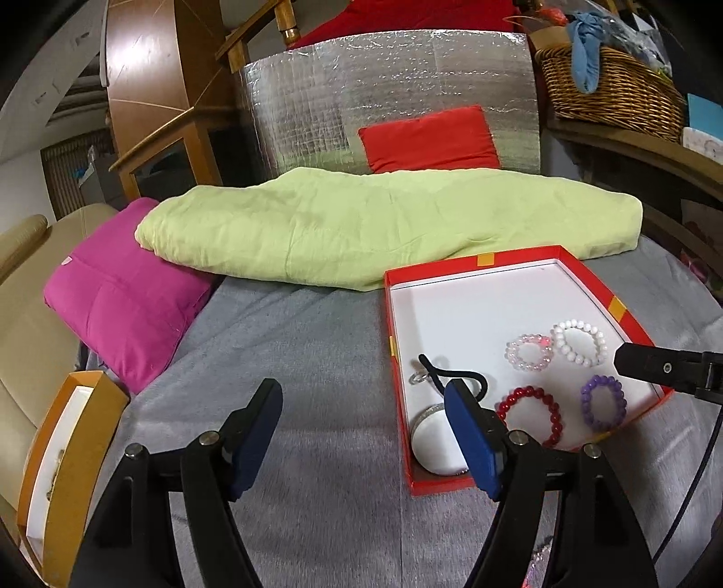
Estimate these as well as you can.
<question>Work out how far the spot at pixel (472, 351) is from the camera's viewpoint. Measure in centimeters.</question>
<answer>25.1</answer>
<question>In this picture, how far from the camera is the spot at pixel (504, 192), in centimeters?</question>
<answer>38.9</answer>
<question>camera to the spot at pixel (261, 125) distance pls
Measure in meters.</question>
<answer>0.755</answer>
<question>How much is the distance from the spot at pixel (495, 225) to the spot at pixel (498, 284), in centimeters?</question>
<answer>9.8</answer>
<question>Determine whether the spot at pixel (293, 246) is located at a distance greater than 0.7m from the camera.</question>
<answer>no</answer>
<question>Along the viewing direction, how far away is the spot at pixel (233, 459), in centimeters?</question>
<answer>6.6</answer>
